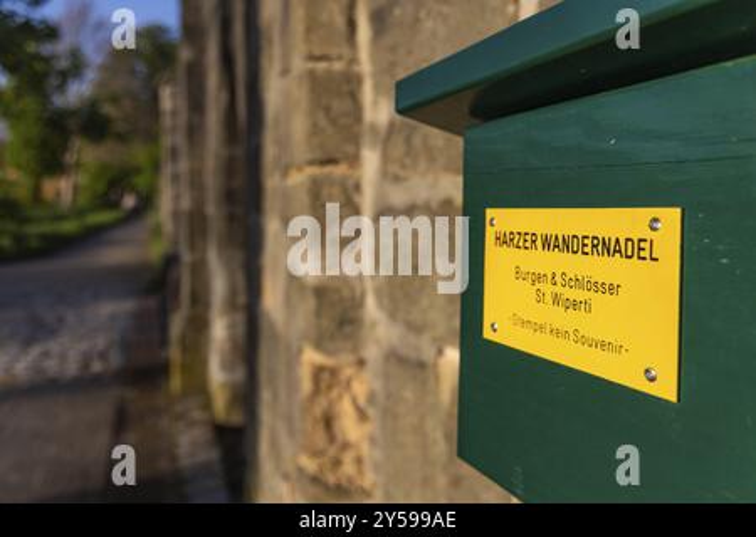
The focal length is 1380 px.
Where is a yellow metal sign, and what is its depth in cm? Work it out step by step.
Location: (588, 291)
Opposite edges: (486, 240), (679, 333)
Apparent span = √((679 − 486)² + (333 − 240)²) = 214 px
Real span ≈ 13.0 cm
Depth = focal length × real span / apparent span = 1380 × 13.0 / 214 = 83.8 cm
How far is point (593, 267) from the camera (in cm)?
83.3
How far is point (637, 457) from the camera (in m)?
0.825
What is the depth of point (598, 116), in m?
0.828
